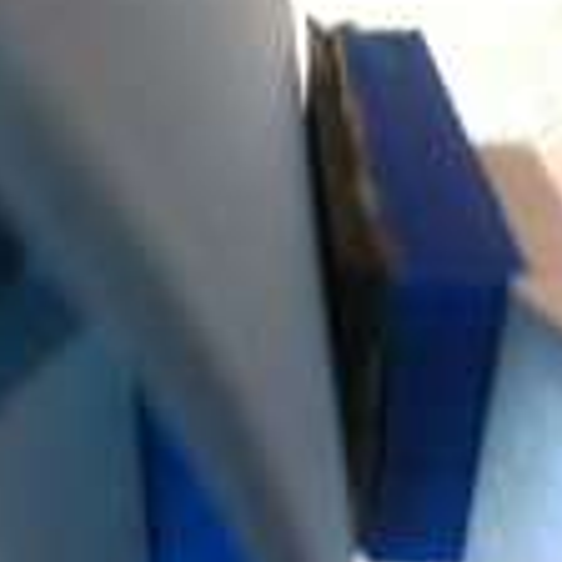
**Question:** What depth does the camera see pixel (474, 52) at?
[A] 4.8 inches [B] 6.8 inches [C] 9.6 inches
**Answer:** C

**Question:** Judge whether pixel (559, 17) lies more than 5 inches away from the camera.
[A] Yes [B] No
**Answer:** A

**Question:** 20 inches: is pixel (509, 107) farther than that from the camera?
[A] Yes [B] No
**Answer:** B

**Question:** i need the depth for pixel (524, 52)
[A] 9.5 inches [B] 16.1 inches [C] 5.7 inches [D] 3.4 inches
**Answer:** A

